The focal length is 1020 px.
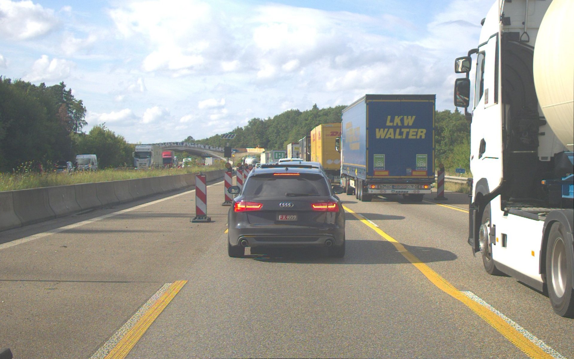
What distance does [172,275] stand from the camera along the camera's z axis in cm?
1370

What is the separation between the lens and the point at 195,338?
8.96 m

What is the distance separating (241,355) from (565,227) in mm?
4176

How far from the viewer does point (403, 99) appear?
37.5 metres

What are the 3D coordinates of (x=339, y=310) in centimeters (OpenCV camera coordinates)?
(57, 139, 1062)

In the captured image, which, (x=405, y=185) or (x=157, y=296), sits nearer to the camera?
(x=157, y=296)

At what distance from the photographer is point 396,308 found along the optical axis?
10814 millimetres

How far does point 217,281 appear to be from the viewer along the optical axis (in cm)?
1300

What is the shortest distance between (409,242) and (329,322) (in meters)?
9.82

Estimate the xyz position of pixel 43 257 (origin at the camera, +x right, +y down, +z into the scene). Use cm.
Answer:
(-378, 127, 1603)

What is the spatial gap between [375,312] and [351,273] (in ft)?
12.1

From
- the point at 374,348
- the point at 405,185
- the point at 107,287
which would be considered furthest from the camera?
the point at 405,185

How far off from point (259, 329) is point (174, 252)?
26.3 ft

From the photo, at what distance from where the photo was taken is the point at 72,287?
12339mm

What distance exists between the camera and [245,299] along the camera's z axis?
1130 centimetres

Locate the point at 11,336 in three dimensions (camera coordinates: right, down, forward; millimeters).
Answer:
(-2392, 1393, 8960)

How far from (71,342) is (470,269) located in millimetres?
7504

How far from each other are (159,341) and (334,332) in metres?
1.58

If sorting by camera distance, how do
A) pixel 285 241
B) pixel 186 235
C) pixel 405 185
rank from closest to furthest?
1. pixel 285 241
2. pixel 186 235
3. pixel 405 185

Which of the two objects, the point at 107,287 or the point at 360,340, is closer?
the point at 360,340

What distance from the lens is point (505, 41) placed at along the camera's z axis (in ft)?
43.0

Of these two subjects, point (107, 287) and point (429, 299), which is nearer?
point (429, 299)

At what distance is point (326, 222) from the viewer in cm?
1527
